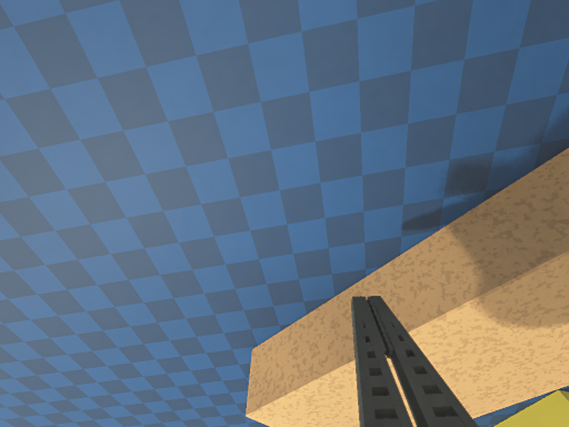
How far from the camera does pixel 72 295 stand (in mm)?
161

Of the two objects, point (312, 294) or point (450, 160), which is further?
point (312, 294)

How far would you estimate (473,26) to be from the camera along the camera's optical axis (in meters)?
0.094

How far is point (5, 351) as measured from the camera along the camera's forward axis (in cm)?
19.0

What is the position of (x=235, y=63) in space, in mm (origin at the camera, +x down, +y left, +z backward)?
(-60, 20, -99)

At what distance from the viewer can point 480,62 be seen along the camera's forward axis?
3.96 inches

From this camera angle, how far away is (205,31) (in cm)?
9.4

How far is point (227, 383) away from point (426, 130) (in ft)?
0.800

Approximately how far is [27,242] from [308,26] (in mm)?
184

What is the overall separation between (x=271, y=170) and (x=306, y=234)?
4.2 centimetres

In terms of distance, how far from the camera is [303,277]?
0.516 ft

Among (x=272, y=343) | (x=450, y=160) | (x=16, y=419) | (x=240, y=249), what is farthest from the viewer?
(x=16, y=419)

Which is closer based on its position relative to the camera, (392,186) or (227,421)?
(392,186)

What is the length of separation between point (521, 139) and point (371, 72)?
0.264ft

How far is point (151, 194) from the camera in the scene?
0.416 feet

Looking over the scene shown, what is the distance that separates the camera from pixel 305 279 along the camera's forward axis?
0.519ft

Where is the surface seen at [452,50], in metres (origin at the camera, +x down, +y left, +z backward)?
(-0.065, -0.067, -0.098)

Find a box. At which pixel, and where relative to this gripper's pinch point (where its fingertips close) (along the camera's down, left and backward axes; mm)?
(451,307), offset (4, -39, -1)
